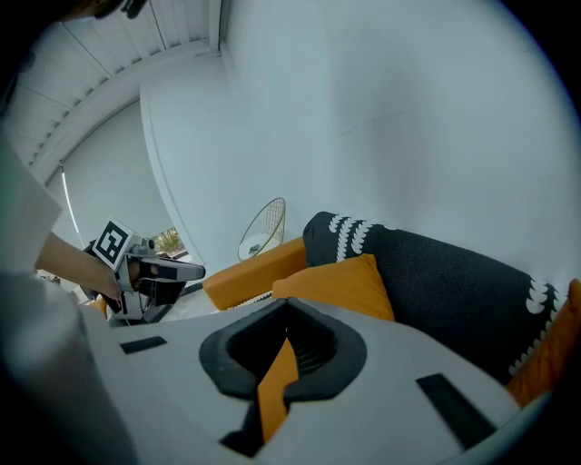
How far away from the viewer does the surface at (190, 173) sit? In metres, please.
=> 1.110 metres
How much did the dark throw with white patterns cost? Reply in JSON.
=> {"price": null, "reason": "can't tell from a photo"}
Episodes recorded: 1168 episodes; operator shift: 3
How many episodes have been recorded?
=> 1168 episodes have been recorded.
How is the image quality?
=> Slightly soft, with dark corners
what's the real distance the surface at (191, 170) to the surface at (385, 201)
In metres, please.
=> 1.517 metres
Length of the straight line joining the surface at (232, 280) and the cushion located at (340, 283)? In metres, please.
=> 0.478 metres
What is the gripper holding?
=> The gripper doesn't appear to be holding anything.
